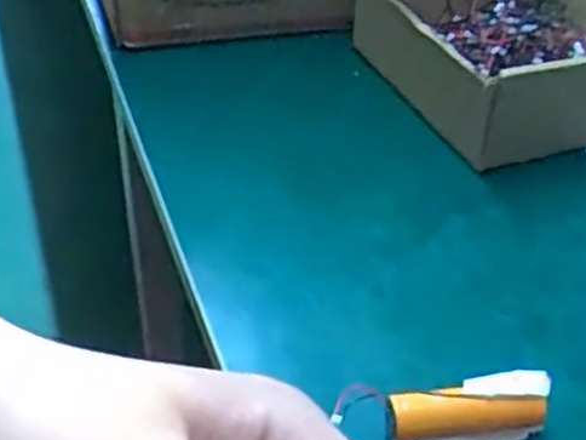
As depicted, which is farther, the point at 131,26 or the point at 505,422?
the point at 131,26

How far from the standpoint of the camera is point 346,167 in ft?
2.23

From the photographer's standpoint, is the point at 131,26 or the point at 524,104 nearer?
the point at 524,104

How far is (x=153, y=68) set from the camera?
0.70 metres

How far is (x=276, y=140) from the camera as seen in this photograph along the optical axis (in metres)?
0.71

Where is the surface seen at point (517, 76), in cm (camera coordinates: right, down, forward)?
(14.1, -9.0, 53.0)

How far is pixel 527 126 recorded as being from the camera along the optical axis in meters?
0.58

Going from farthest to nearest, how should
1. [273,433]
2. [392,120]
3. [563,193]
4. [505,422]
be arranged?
[392,120] → [563,193] → [505,422] → [273,433]

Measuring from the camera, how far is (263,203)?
0.70m

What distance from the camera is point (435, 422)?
0.38 metres

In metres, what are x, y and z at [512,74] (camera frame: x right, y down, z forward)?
(0.138, -0.091, 0.531)

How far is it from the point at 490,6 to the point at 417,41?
13.0 centimetres

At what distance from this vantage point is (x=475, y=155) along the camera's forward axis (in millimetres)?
596

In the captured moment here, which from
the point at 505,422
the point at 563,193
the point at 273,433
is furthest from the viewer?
the point at 563,193

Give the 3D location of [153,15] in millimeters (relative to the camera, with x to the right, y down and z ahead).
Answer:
(-111, -163, 684)

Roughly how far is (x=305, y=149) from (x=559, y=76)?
23.1cm

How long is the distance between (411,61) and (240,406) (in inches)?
17.70

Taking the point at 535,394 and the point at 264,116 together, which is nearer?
the point at 535,394

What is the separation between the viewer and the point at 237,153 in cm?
72.8

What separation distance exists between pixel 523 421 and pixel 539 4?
447mm

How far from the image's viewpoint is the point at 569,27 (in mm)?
685

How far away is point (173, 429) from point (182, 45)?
0.53 metres

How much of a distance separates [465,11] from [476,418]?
1.379 feet
